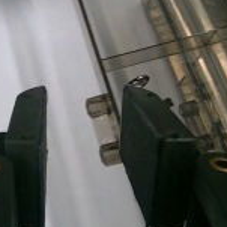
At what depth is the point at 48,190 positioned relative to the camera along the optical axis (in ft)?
0.77

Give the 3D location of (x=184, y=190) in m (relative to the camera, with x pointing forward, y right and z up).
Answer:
(0.081, 0.016, -0.017)

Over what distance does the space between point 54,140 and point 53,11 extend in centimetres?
11.4

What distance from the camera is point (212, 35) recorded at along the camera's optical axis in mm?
186

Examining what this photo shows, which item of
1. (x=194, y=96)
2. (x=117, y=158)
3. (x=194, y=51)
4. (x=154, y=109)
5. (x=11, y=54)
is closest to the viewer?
(x=154, y=109)

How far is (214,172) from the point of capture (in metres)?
0.07

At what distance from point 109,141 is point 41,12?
162 millimetres

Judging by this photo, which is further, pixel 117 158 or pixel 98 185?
pixel 98 185

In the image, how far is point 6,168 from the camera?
0.07 m

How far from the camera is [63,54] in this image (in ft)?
0.87

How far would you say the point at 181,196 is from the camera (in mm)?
81

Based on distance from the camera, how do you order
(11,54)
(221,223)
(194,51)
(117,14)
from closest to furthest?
(221,223) < (194,51) < (11,54) < (117,14)

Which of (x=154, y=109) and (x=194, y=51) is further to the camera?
(x=194, y=51)

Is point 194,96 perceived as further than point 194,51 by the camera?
Yes

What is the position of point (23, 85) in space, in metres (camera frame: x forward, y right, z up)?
(0.254, -0.072, 0.023)

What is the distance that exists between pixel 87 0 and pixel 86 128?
11.5 centimetres

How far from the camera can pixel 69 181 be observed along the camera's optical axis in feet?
0.78

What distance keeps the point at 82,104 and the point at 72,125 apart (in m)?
0.02

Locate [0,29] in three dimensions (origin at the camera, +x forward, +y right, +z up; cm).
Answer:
(26.6, -9.7, 7.2)

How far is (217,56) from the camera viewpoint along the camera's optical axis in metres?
0.20

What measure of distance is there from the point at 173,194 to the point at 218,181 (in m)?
0.01

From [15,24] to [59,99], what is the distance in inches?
3.11

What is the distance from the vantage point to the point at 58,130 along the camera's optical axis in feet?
0.81
